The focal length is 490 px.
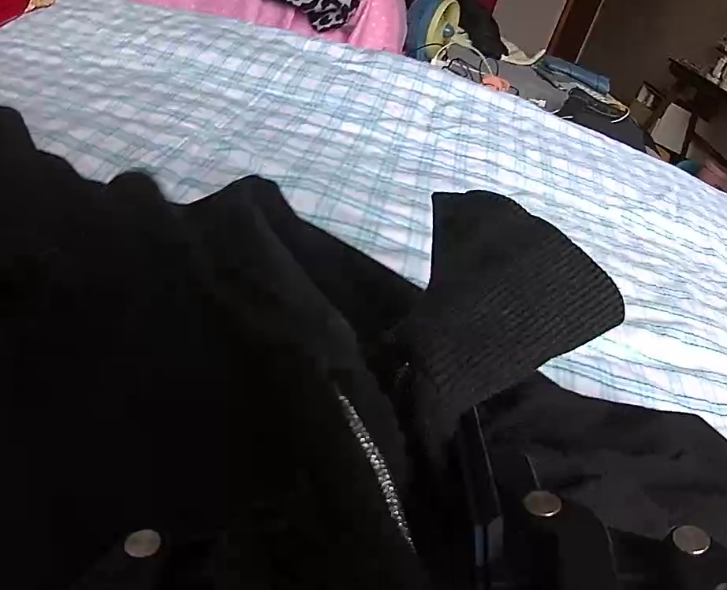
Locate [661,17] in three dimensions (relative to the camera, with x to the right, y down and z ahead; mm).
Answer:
(2552, -2464, 3162)

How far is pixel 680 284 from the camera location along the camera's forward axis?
0.384 meters

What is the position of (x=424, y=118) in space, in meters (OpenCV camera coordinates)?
(0.066, -0.197, 0.516)

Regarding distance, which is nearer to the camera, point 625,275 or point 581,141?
point 625,275

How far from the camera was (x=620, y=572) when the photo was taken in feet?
0.208

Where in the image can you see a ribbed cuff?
(512, 289)

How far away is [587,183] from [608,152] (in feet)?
0.418

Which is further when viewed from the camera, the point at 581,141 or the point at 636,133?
the point at 636,133

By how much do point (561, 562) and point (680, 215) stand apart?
59.0cm

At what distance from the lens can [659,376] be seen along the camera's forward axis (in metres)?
0.282

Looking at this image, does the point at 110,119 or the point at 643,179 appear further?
the point at 643,179

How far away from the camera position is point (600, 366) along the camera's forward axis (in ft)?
0.913

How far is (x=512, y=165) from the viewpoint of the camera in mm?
483

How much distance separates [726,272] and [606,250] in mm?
197

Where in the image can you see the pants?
(100, 374)

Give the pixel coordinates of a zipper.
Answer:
(369, 447)

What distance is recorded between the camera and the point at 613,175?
531 mm

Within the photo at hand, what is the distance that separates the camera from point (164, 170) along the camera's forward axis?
326mm

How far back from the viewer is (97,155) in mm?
316

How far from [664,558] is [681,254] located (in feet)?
1.572
